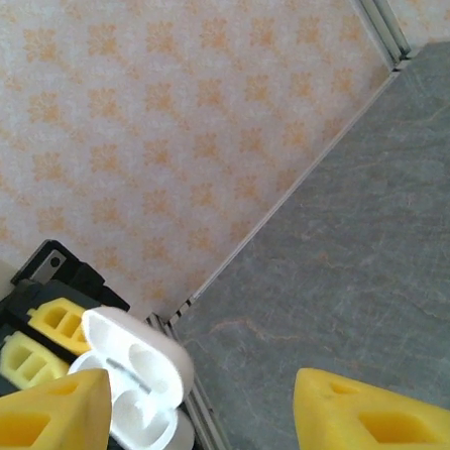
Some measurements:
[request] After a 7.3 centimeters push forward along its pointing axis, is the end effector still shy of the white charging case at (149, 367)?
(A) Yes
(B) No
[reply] (B)
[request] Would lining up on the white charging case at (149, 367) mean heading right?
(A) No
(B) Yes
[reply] (A)
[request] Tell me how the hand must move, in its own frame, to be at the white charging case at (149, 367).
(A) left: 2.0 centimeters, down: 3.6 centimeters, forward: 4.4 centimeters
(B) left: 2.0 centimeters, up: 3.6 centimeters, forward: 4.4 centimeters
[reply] (A)
